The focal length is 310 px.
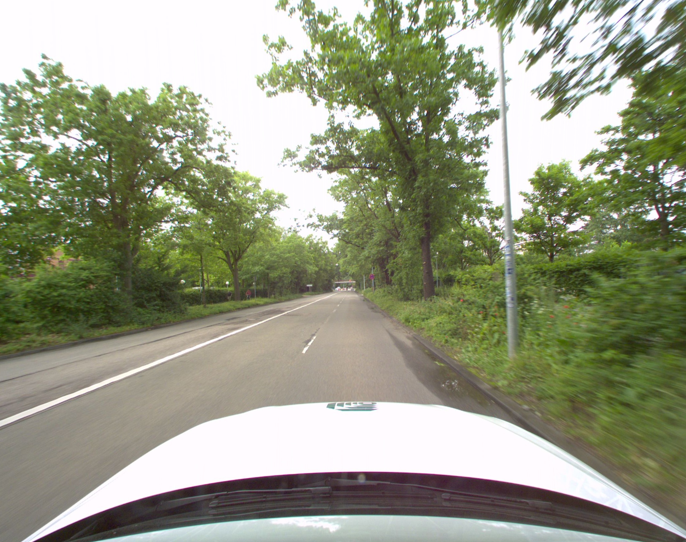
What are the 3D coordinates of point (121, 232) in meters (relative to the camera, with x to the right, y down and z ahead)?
(-11.71, -2.01, 16.50)

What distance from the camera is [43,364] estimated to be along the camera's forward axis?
286 inches

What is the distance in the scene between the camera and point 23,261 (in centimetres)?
1673

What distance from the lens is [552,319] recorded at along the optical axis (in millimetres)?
5125

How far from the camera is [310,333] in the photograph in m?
10.2

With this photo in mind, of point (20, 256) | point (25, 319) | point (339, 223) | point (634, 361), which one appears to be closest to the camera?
point (634, 361)

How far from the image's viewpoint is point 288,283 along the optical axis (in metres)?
57.6

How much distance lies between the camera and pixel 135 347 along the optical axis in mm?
9055

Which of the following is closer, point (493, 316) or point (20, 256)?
point (493, 316)

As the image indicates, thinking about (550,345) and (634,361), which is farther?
(550,345)

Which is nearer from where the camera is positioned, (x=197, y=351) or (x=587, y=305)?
(x=587, y=305)

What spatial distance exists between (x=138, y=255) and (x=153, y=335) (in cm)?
810

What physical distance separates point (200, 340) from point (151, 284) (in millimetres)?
10140

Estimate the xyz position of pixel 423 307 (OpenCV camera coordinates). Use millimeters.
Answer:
(2809, 1258, 10511)

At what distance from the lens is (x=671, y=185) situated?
1235 centimetres

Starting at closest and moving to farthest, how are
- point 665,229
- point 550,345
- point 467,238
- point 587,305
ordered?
1. point 550,345
2. point 587,305
3. point 665,229
4. point 467,238

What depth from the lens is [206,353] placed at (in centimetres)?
741

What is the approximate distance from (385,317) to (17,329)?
14038 mm

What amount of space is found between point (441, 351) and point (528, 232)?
15.9 meters

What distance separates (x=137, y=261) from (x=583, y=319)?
64.6ft

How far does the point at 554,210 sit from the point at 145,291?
81.8 ft

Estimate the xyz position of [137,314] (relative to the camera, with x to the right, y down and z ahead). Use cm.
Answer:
(-1043, 219, 1564)

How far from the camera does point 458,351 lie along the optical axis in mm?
6192
